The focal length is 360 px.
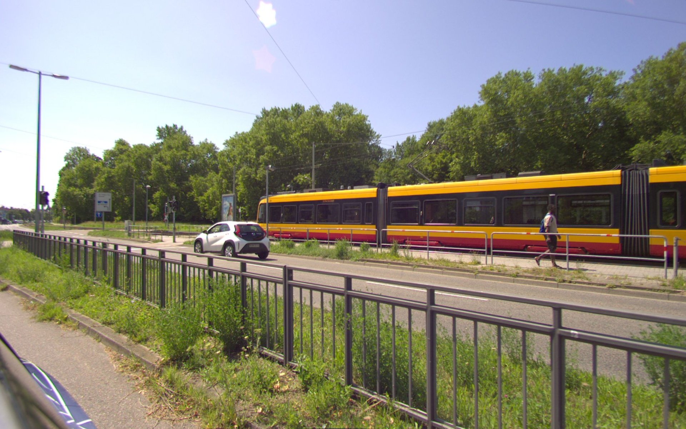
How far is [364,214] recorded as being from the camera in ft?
68.3

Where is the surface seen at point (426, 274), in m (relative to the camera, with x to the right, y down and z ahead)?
(2.66, 1.77, 10.68)

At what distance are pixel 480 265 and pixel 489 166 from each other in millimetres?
43020

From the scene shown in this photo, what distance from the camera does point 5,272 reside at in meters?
9.12

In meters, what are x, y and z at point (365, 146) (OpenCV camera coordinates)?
(5.18, -12.09, 66.85)

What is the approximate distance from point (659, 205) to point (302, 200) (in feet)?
60.5

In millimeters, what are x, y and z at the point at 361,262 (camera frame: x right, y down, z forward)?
(864, 1740, 13007)

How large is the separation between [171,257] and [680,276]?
55.3 ft

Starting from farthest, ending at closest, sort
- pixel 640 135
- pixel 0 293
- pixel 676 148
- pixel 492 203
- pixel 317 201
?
pixel 640 135 > pixel 676 148 > pixel 317 201 > pixel 492 203 > pixel 0 293

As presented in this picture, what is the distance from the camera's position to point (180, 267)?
11.7 m

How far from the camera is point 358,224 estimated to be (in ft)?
69.5

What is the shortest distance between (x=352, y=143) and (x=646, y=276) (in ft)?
201

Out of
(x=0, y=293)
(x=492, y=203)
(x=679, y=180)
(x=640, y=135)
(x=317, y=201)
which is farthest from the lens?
(x=640, y=135)

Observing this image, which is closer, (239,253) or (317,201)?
(239,253)

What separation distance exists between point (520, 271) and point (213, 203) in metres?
72.3

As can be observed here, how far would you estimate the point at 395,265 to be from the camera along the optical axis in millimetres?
11997

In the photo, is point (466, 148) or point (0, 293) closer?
point (0, 293)

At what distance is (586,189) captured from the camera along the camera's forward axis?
44.8ft

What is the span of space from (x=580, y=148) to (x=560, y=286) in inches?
2199

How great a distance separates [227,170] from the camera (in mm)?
75591

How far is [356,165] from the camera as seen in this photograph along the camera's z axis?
6493 centimetres

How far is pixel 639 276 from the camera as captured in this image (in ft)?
28.5
